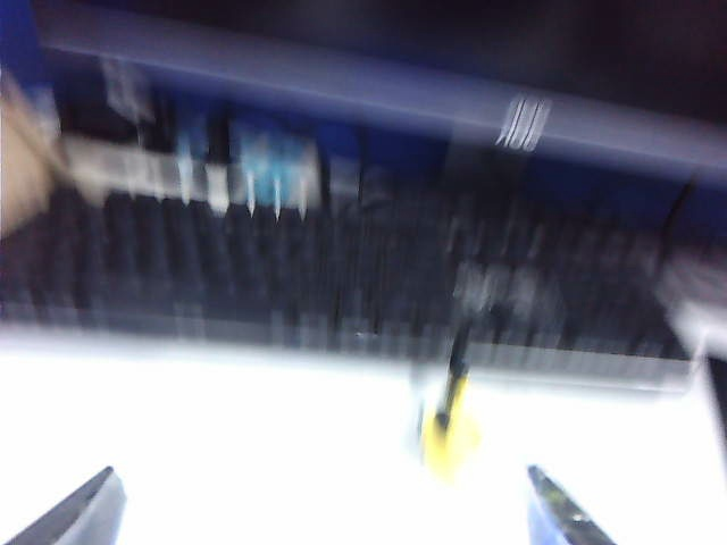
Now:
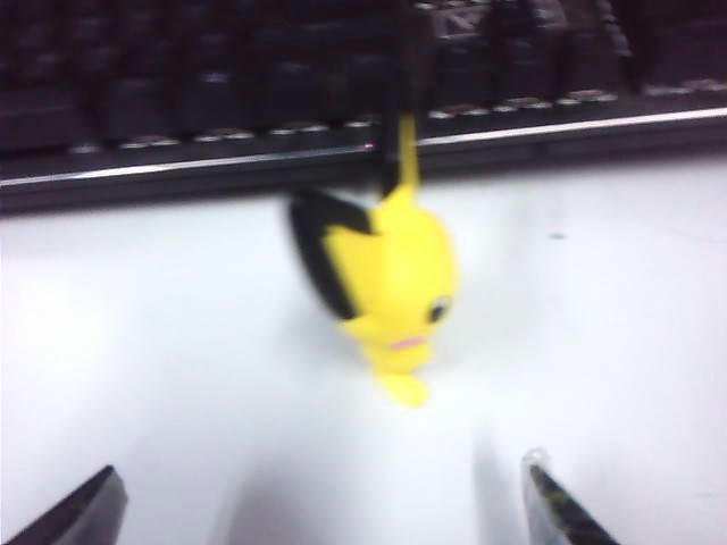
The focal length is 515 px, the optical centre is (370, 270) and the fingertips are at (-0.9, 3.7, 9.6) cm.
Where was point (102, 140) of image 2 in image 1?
[293, 323]
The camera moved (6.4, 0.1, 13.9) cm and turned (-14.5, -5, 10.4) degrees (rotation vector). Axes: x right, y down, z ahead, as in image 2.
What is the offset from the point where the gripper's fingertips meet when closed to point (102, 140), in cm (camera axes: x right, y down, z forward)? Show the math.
In image 1: (293, 323)
Lens distortion: small
Corrected for the turn = (293, 323) rotated by (14.5, 5, -10.4) degrees = (337, 202)
Shift in x = 337 - 102 = 235 px
Pixels from centre = 337 - 370 = -33 px
Depth = (focal length * move right - pixels from centre * move ahead) / shift = (515 * 6.4 - (-33) * 13.9) / 235 = (3296 - (-458.7)) / 235 = 3754.7 / 235 = 16.0 cm
Right of the camera = (x - centre x) * depth / focal length = (102 - 370) * 16.0 / 515 = -8.3 cm
Down from the camera = (y - centre y) * depth / focal length = (140 - 270) * 16.0 / 515 = -4.0 cm
From the fingertips = (right, down, depth) - fingertips = (-8.3, -4.0, 16.0) - (-0.9, 3.7, 9.6) = (-7.4, -7.7, 6.4) cm
Is that point where the fingertips would close? no
